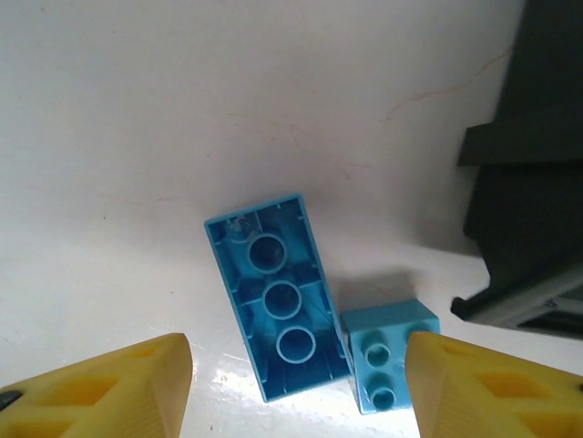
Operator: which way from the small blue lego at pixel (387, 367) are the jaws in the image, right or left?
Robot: left
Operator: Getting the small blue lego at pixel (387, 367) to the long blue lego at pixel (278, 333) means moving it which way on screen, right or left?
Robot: left
